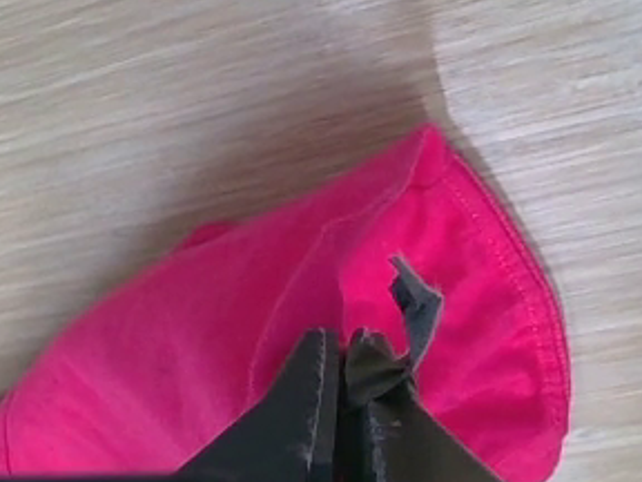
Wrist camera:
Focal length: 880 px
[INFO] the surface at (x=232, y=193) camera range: 31.0 centimetres
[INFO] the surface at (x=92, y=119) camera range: 30.7 centimetres
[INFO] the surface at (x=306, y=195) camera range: 28.3 centimetres
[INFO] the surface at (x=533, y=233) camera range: 29.9 centimetres
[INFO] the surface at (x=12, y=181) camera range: 32.2 centimetres
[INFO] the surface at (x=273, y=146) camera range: 30.0 centimetres
